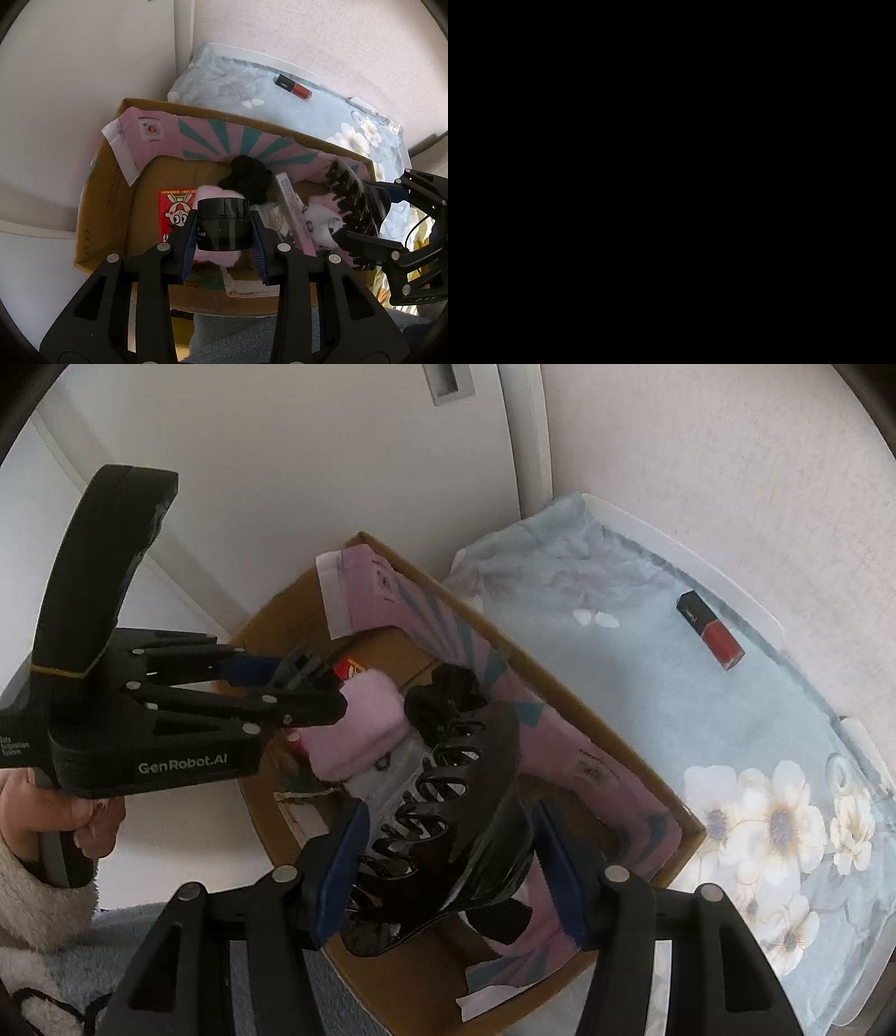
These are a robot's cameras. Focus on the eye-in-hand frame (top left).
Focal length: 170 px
distance camera to the flowery cloth near (224, 76) = 32 cm
depth of the small black jar near (222, 224) = 10 cm
straight-line distance the flowery cloth near (224, 76) to the small black jar near (222, 224) = 35 cm
